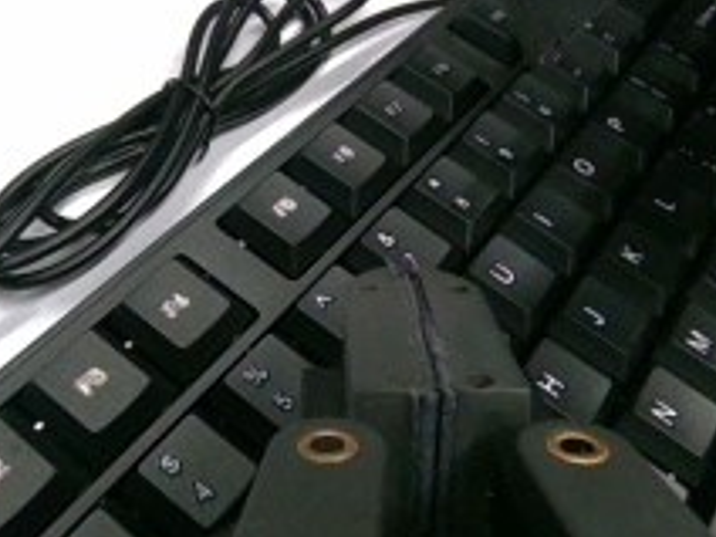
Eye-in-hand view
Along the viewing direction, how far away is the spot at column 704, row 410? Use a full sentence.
From the lens, the spot at column 704, row 410 is about 0.133 m away.
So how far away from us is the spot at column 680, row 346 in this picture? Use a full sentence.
The z-distance from the camera to the spot at column 680, row 346 is 0.141 m.
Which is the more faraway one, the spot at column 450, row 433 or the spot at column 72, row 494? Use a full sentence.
When the spot at column 450, row 433 and the spot at column 72, row 494 are compared by camera distance, the farther is the spot at column 72, row 494.
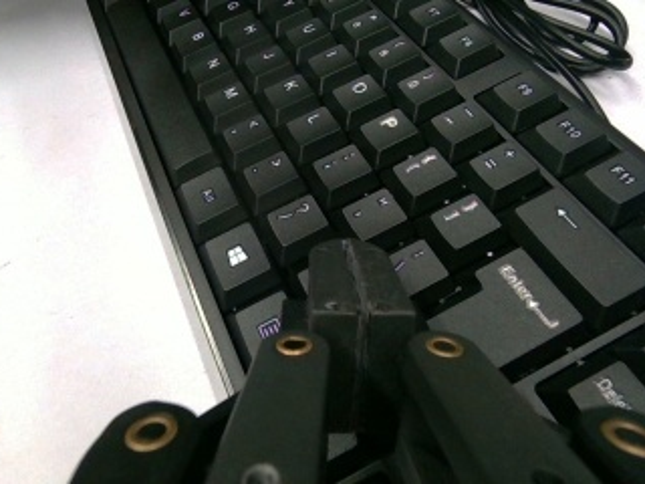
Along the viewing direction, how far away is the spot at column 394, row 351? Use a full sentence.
From the lens, the spot at column 394, row 351 is about 0.072 m away.
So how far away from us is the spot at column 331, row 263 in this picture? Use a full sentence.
The z-distance from the camera to the spot at column 331, row 263 is 0.083 m.
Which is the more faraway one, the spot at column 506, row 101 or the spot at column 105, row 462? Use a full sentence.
When the spot at column 506, row 101 and the spot at column 105, row 462 are compared by camera distance, the farther is the spot at column 506, row 101.
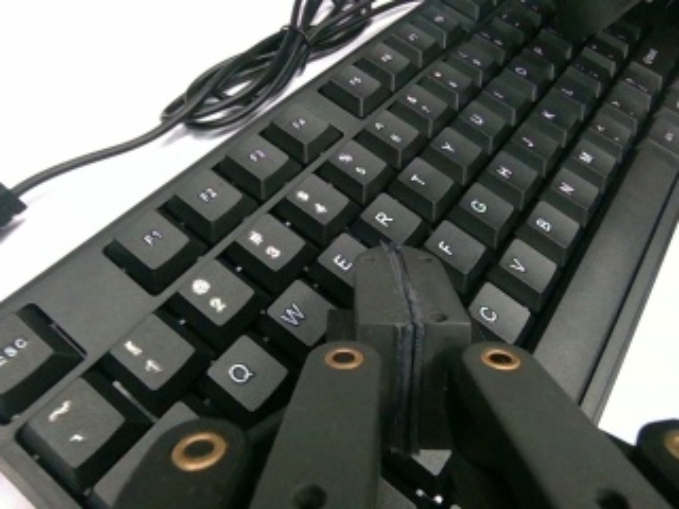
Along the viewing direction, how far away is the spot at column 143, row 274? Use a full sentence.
From the lens, the spot at column 143, row 274 is about 0.113 m away.
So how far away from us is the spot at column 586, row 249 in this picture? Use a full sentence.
The z-distance from the camera to the spot at column 586, row 249 is 0.137 m.
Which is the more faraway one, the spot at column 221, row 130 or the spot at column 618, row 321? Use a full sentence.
When the spot at column 221, row 130 and the spot at column 618, row 321 are compared by camera distance, the farther is the spot at column 221, row 130.
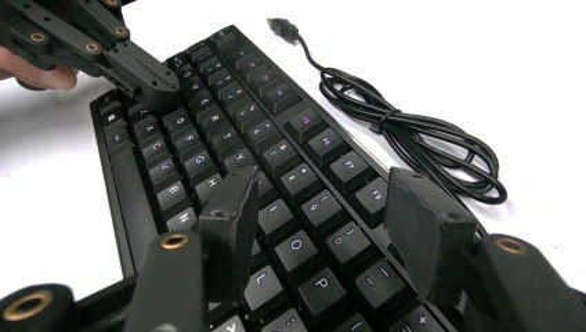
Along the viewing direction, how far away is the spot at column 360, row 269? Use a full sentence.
From the lens, the spot at column 360, row 269 is about 0.115 m away.
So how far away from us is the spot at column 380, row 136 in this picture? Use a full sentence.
The z-distance from the camera to the spot at column 380, row 136 is 0.173 m.
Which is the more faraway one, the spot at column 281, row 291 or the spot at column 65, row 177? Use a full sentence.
When the spot at column 281, row 291 and the spot at column 65, row 177 are compared by camera distance, the farther is the spot at column 65, row 177.
